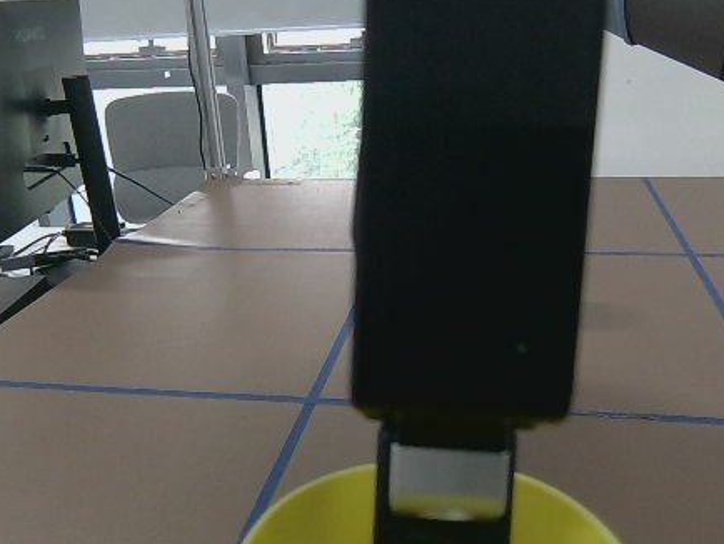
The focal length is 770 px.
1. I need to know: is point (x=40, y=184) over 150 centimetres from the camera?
no
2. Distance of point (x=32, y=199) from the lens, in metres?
1.130 metres
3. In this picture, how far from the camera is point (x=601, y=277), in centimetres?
92.0 centimetres
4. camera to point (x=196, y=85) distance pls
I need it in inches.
53.5 inches
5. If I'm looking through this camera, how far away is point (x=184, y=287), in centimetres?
95.1 centimetres
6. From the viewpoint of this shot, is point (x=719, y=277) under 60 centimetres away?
no
